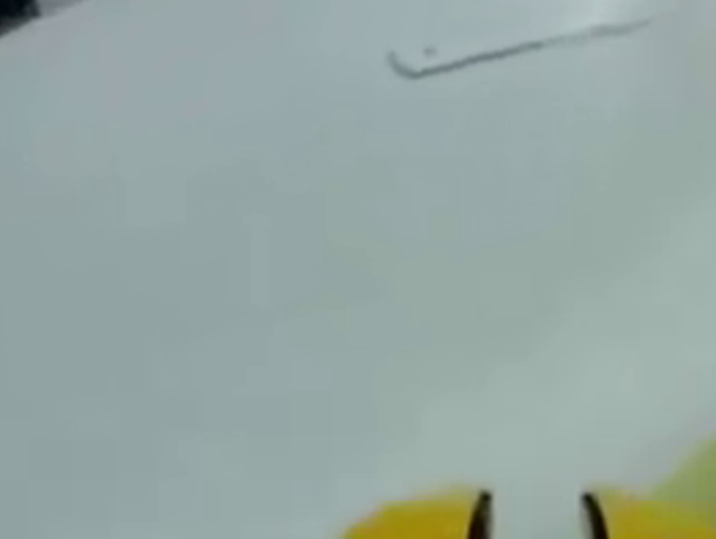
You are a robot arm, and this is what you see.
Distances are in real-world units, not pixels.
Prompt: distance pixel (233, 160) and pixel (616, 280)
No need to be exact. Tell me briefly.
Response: The Euclidean distance from pixel (233, 160) to pixel (616, 280) measures 10 in.

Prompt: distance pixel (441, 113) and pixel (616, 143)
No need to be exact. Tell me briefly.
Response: The Euclidean distance from pixel (441, 113) to pixel (616, 143) measures 5 in.

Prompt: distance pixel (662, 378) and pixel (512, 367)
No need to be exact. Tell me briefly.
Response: The Euclidean distance from pixel (662, 378) to pixel (512, 367) measures 3 in.

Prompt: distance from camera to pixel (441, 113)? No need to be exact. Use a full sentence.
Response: In this image, the depth of pixel (441, 113) is roughly 16 in.

